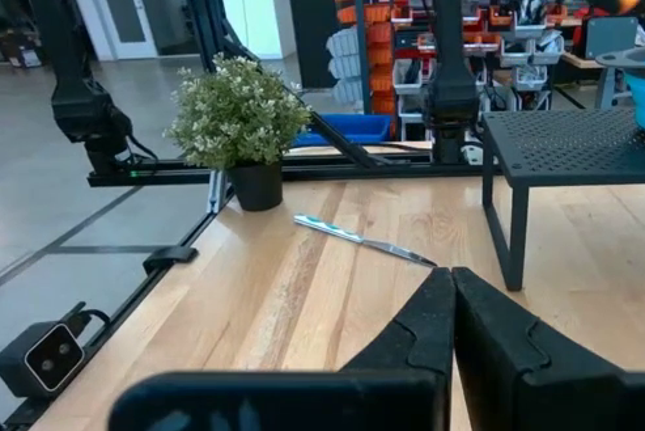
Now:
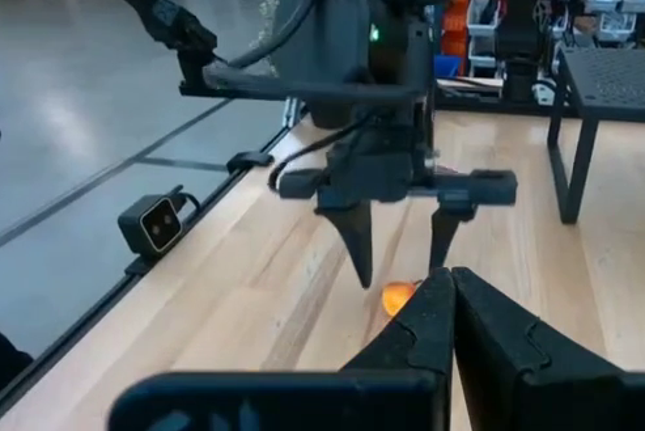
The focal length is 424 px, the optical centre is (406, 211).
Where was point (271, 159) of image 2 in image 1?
[194, 252]
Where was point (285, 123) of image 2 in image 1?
[210, 209]
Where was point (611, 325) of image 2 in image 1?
hidden
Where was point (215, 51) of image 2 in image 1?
[132, 136]
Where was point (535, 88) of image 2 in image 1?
[465, 149]
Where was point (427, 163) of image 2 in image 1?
moved
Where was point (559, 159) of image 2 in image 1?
[495, 219]
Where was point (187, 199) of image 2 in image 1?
[92, 316]
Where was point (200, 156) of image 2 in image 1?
[126, 238]
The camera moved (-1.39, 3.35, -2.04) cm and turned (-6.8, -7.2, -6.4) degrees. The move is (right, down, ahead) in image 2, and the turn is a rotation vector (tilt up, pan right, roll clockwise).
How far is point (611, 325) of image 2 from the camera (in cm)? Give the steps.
In image 1: hidden, so can't triangulate
Estimated depth ~ 35.0 cm
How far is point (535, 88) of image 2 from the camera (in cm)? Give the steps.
In image 1: (465, 149)
Lens distortion: small
With the camera's turn undone = (465, 149) rotated by (6.8, 7.2, 6.4) degrees = (533, 105)
Parallax in y = 105 - 88 = 17 px
Pixels from centre = 105 - 211 = -106 px
Depth = (focal length * move down - pixels from centre * move ahead) / parallax = (424 * 3.35 - (-106) * (-2.04)) / 17 = (1420.4 - 216.24) / 17 = 1204.16 / 17 = 70.8 cm
